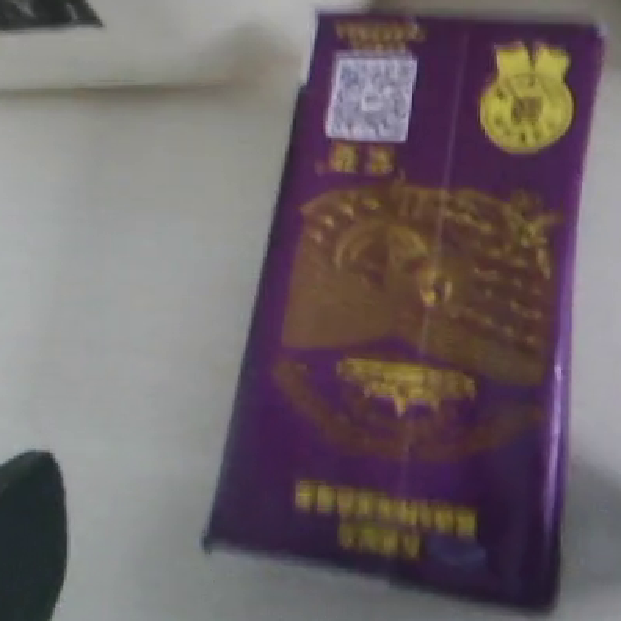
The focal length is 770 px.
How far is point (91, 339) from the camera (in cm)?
15.3
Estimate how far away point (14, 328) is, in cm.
15.6
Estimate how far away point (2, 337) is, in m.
0.156
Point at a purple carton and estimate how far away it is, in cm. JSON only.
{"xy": [419, 303], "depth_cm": 11.1}
